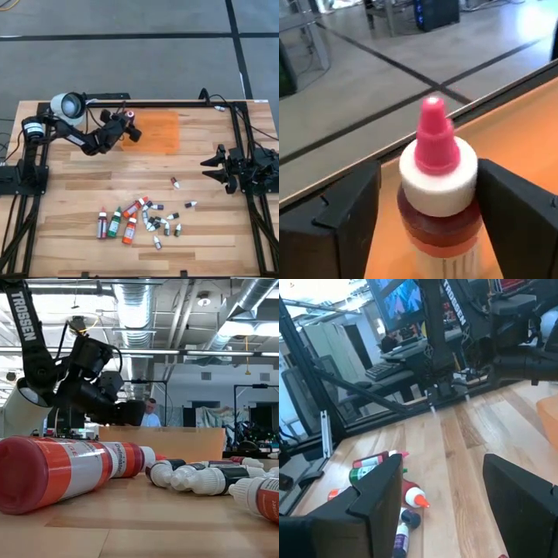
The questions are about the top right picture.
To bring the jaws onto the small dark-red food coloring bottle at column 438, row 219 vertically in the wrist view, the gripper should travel 0.9 cm down.
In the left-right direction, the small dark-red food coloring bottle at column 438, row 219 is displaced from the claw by 0.2 cm right.
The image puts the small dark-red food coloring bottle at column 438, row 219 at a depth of 9.8 cm.
